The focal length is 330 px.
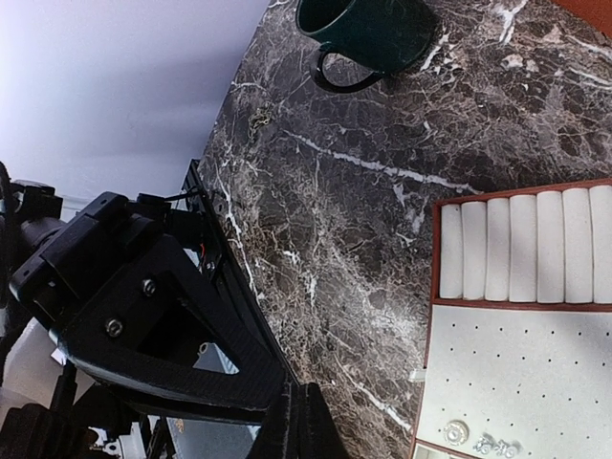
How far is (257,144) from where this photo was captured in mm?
436

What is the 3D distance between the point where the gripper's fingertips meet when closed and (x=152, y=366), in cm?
5.1

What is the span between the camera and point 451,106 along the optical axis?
20.8 cm

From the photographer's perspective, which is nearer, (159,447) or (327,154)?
(327,154)

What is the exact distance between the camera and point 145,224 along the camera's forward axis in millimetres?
128

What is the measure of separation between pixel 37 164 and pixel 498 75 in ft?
2.538

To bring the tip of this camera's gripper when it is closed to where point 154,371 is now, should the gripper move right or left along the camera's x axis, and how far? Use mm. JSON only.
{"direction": "left", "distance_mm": 49}

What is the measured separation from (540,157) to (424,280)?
113mm

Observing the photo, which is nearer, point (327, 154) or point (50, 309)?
point (50, 309)

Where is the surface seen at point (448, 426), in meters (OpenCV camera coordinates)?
(0.087, 0.113, 0.152)

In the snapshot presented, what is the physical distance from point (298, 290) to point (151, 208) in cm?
26.4

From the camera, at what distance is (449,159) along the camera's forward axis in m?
0.206

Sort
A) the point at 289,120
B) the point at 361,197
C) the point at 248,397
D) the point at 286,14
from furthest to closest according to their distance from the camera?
the point at 286,14 → the point at 289,120 → the point at 361,197 → the point at 248,397

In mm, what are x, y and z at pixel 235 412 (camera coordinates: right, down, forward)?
(-22, 64, 102)

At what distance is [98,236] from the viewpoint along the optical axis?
115 millimetres

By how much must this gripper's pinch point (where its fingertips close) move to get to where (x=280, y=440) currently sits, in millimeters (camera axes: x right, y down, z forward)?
(-4, -5, -31)

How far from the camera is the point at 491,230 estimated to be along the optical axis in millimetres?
159

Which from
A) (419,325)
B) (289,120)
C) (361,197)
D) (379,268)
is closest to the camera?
(419,325)

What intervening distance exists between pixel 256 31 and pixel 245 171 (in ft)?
0.957

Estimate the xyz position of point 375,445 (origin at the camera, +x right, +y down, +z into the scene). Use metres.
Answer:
(0.062, 0.169, 0.215)

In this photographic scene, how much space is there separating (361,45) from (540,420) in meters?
0.264

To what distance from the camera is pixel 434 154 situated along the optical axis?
21.8 centimetres

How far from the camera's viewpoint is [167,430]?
2.054 feet

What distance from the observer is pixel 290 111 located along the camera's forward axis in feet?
1.258

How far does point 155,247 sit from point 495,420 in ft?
0.626

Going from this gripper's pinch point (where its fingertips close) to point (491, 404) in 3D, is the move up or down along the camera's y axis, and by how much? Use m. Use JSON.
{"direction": "down", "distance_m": 0.041}

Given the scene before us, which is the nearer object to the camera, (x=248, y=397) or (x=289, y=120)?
(x=248, y=397)
